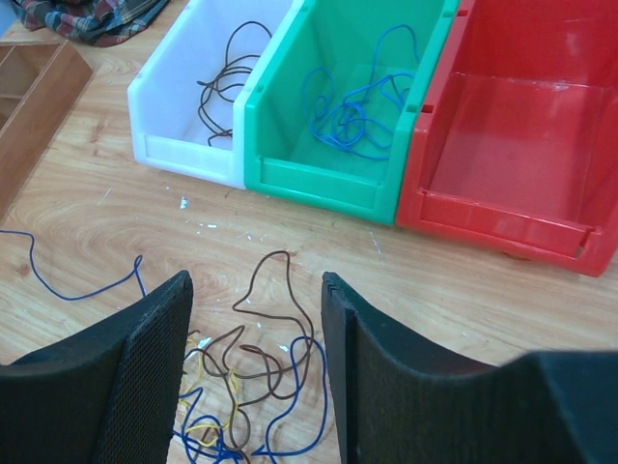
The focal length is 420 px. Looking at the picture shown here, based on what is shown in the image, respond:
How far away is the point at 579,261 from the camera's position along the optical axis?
25.0 cm

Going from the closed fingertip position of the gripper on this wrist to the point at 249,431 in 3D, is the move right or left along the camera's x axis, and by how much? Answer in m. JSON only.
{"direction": "left", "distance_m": 0.021}

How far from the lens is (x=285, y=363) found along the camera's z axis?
28.9cm

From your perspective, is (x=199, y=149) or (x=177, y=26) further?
(x=177, y=26)

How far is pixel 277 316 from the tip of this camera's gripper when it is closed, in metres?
0.163

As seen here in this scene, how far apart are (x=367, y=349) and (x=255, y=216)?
277 millimetres

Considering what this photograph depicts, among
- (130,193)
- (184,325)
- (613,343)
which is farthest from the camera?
(130,193)

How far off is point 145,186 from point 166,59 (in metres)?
0.119

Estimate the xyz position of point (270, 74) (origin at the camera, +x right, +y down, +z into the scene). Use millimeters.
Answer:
(-29, -118, 309)

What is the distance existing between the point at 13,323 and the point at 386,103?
0.390 metres

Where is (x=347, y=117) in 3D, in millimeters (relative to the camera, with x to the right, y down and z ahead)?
(33, -102, 374)

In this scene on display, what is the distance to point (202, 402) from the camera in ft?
0.943

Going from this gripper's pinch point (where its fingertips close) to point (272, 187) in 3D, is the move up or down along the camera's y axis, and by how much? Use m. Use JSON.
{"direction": "up", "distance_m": 0.053}

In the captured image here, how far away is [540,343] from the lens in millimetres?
264

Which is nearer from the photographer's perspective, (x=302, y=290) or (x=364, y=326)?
(x=364, y=326)

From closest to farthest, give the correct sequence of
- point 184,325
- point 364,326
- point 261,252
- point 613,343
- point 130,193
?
1. point 364,326
2. point 184,325
3. point 613,343
4. point 261,252
5. point 130,193

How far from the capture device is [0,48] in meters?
0.501

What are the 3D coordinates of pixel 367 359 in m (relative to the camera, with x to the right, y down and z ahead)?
(0.010, 0.023, 0.077)

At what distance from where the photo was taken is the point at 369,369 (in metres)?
0.072

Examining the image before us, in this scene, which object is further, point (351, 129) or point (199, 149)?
point (351, 129)

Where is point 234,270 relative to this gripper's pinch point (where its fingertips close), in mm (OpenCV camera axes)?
(-42, 12, 183)

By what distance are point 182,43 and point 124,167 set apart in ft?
0.450

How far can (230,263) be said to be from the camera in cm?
33.5

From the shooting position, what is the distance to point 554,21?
304 mm

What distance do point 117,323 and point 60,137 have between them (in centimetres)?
46.1

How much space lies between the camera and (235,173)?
32.8cm

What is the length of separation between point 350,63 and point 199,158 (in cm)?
17.5
